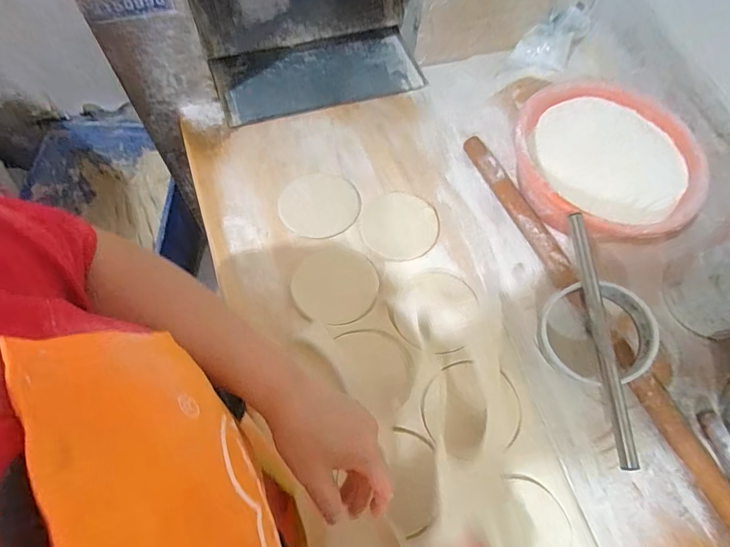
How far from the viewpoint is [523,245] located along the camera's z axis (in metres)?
0.655

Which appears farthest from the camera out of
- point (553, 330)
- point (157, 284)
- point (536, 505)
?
point (553, 330)

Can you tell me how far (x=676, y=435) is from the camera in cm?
53.3

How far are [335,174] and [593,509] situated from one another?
0.573 metres

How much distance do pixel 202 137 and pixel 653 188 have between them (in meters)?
0.707

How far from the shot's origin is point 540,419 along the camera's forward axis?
0.548 m

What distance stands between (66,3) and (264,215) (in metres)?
1.004

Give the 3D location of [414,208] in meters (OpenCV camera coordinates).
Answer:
(0.078, -0.104, 0.677)

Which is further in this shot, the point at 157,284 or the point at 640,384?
the point at 640,384

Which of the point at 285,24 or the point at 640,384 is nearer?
the point at 640,384

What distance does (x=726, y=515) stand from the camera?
0.495 meters

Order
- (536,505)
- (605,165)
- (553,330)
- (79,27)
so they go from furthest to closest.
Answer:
(79,27), (605,165), (553,330), (536,505)

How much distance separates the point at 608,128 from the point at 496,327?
365 mm

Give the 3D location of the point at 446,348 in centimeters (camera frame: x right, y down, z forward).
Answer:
(10.9, 10.1, 57.4)

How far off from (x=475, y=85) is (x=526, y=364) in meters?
0.531

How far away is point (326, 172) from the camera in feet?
2.272

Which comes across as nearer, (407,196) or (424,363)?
(424,363)

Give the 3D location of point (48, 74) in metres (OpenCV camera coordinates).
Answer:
(-0.949, -0.595, 1.257)

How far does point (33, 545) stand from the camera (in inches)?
6.25

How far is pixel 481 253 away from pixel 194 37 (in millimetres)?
550

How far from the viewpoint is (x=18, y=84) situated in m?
1.248

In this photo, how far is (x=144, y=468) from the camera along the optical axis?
21.0 cm

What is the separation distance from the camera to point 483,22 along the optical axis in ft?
2.616
